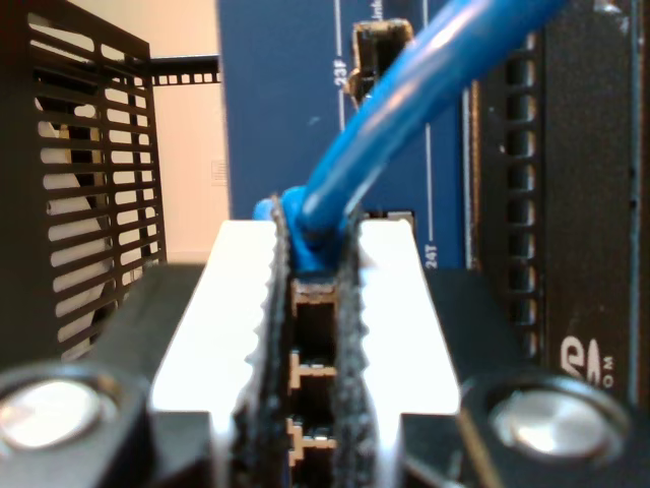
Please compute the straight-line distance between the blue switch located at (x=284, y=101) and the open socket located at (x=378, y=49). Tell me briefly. Looks like 1.9 centimeters.
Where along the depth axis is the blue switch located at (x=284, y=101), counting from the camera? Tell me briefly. Roughly 11.6 centimeters.
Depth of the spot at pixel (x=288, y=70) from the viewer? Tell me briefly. Roughly 11.5 centimeters from the viewpoint.
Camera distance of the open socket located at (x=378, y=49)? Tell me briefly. The camera is 11.2 centimeters from the open socket located at (x=378, y=49).
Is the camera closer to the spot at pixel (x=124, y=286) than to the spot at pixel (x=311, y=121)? no
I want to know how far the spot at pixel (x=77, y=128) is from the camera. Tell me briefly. Somewhere near 37.7 centimeters.
